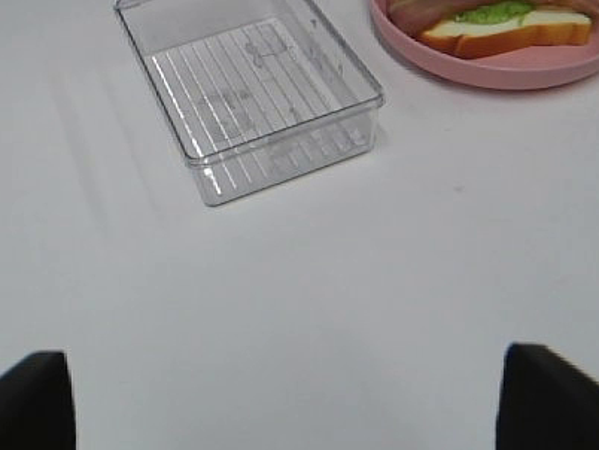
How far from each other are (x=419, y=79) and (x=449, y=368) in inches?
9.28

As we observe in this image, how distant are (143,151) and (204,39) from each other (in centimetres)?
12.8

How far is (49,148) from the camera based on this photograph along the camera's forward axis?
0.516 meters

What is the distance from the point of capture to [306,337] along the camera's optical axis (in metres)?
0.410

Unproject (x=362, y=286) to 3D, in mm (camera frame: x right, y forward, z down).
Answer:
(37, 430, 36)

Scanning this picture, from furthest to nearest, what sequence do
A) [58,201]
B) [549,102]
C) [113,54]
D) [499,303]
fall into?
1. [113,54]
2. [549,102]
3. [58,201]
4. [499,303]

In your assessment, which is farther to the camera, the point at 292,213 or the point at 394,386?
the point at 292,213

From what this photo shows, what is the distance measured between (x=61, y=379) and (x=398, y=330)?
0.313 metres

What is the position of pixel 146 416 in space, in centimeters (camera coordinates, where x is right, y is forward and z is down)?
(-8.0, 38.5, 10.0)

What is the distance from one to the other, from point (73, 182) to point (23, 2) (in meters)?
0.232

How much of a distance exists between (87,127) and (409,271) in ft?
0.843

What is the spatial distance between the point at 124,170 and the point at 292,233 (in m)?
0.130

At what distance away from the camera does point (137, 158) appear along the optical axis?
0.505m

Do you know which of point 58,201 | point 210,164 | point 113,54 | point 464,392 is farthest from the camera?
point 113,54

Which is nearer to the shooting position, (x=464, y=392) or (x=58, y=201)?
(x=464, y=392)

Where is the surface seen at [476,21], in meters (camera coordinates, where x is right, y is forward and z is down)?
(0.129, 0.538, -0.149)

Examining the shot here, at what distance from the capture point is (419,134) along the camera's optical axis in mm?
505

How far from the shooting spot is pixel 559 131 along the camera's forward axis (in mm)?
500

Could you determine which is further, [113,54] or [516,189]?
[113,54]

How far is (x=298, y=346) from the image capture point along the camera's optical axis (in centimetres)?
40.6

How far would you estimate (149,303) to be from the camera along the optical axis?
0.430 metres

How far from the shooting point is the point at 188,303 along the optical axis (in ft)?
1.406

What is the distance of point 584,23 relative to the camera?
21.13 inches
